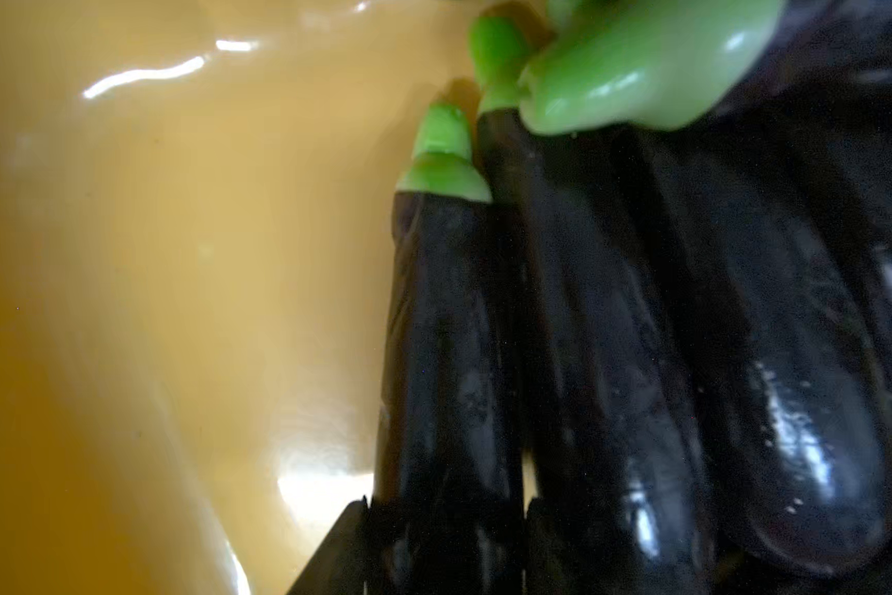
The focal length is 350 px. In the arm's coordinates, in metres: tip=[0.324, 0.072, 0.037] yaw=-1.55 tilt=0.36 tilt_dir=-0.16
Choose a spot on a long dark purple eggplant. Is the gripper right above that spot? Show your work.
Long dark purple eggplant: at (778, 286)
Going straight down, the gripper lands at: (438, 472)
Error right in the picture ≈ 0.063 m
Error up in the picture ≈ 0.061 m
Picture right, in the arm's axes = (cos(yaw), sin(yaw)) = (cos(-1.55), sin(-1.55)) = (0.021, -1.000)
Picture up, in the arm's axes = (-sin(yaw), cos(yaw)) = (1.000, 0.021)
Move = error right * picture right + error up * picture up = 0.063 * (0.021, -1.000) + 0.061 * (1.000, 0.021) = (0.062, -0.062) m
Target = tip + move = (0.324, 0.072) + (0.062, -0.062) = (0.386, 0.010) m
Distance to move = sqrt(0.062^2 + (-0.062)^2) = 0.088 m
Lined up (within 0.02 m)? 0.088 >= 0.02, so no
